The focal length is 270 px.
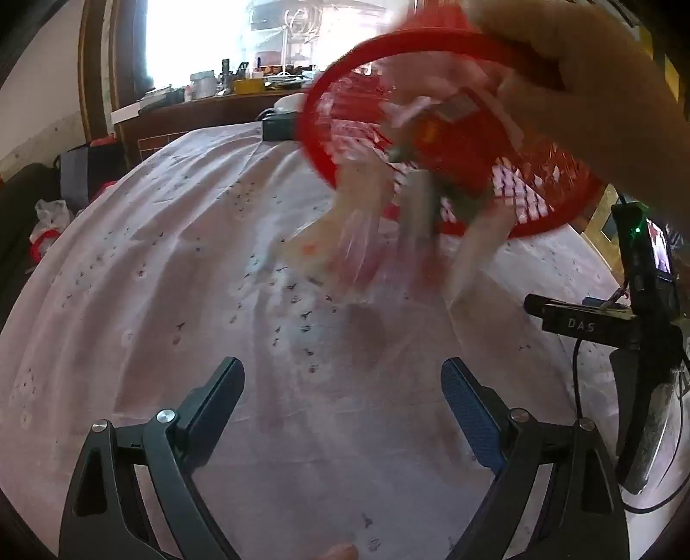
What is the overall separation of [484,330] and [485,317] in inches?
0.55

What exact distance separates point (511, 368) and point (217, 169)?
44.2 cm

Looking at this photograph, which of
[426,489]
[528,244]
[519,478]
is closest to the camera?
[519,478]

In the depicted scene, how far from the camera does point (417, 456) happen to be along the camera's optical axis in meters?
0.124

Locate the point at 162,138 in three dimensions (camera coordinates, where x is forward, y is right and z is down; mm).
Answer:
(753, -727, -593)

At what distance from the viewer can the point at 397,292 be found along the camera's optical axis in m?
0.209

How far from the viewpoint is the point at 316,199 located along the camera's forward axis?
0.297 meters

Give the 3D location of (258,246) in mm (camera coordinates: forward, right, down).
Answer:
(234, -79, -37)

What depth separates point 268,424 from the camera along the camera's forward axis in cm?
13.1

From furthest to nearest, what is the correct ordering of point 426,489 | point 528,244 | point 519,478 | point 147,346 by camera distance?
1. point 528,244
2. point 147,346
3. point 426,489
4. point 519,478

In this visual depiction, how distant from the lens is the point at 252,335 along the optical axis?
0.171 meters

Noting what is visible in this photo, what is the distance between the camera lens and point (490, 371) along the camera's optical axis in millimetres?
163

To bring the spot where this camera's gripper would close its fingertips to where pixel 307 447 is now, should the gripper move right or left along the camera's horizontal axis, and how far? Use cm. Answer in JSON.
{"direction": "left", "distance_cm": 2.0}

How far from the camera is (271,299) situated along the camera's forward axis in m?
0.194

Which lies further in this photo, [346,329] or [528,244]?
[528,244]

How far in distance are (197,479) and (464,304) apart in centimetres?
22.8

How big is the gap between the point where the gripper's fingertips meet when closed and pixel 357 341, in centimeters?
4.6

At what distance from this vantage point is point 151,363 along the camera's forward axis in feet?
0.465

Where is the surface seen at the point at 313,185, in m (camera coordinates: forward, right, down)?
(0.322, -0.039, -0.131)

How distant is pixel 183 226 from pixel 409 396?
0.274 meters

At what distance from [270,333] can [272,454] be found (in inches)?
3.21

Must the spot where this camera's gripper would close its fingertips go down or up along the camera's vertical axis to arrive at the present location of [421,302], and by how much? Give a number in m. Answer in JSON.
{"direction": "up", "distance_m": 0.022}

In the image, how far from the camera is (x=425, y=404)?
0.147 metres

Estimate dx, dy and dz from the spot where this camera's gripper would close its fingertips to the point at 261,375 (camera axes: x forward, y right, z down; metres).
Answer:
(0.022, -0.051, 0.020)

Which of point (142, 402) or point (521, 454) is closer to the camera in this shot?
point (521, 454)

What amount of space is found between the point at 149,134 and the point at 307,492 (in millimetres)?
1238

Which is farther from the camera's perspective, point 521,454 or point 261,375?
point 261,375
